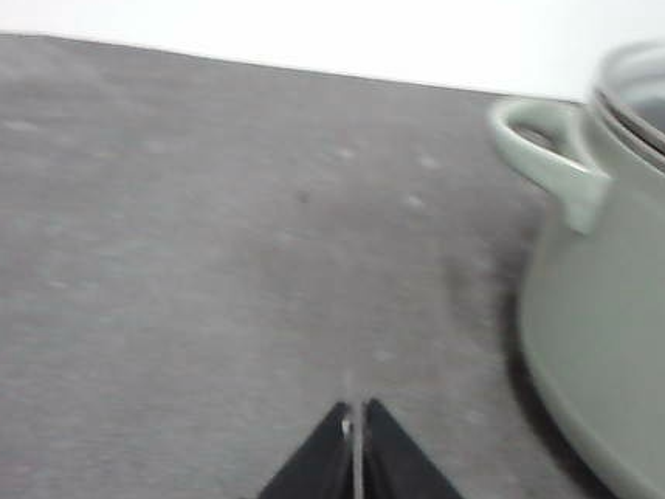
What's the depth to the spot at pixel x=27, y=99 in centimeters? 57.6 centimetres
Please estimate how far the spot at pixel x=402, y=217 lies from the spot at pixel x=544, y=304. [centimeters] 18.8 centimetres
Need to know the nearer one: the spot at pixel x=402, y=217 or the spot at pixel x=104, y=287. The spot at pixel x=104, y=287
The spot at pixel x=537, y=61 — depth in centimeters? 72.1 centimetres
